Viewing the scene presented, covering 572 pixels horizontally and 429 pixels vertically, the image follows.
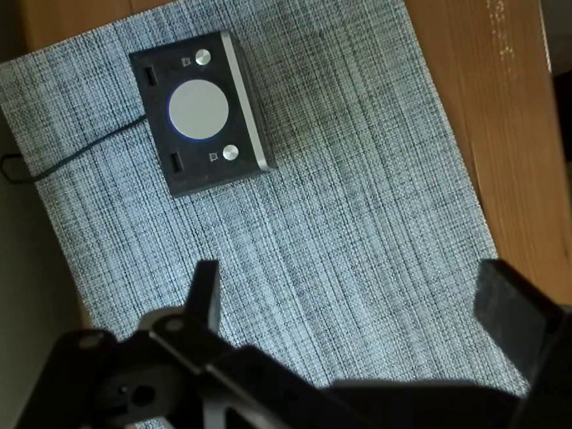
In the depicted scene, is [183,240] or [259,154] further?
[183,240]

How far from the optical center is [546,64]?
42.2cm

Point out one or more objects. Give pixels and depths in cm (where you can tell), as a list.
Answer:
- black cable (90, 145)
- gadget (158, 125): 31.4 cm

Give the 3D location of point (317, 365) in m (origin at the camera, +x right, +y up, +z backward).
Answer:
(0.026, -0.125, -0.397)

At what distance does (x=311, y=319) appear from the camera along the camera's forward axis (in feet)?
1.30

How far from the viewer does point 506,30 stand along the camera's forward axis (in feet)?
1.37

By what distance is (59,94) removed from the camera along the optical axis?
0.37 meters

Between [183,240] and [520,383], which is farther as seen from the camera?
[520,383]

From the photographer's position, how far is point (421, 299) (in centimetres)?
41.0

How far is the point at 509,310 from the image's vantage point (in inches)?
5.62

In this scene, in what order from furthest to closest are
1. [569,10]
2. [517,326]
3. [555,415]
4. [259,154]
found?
1. [569,10]
2. [259,154]
3. [517,326]
4. [555,415]

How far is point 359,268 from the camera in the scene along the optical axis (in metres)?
0.40

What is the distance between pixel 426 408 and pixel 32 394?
0.243ft

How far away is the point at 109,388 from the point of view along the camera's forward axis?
104 mm

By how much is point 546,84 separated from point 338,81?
0.18 m

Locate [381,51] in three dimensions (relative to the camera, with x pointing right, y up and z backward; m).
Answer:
(0.079, 0.136, -0.404)

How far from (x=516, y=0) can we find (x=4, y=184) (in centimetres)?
48.7

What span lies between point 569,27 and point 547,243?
1.03m
